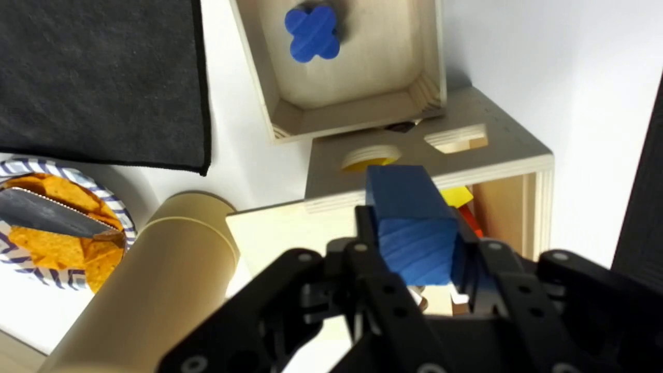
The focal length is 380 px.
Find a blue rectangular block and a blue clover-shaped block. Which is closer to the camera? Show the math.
Blue rectangular block: at (404, 189), depth ≈ 16.6 cm
Blue clover-shaped block: at (312, 33), depth ≈ 26.4 cm
Depths: 16.6 < 26.4
Closer to the camera: blue rectangular block
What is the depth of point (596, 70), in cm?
31.8
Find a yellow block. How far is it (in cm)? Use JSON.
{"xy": [457, 196], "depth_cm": 32.7}
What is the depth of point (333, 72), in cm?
32.0
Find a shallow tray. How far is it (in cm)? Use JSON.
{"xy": [357, 116], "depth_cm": 29.5}
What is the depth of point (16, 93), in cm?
32.6
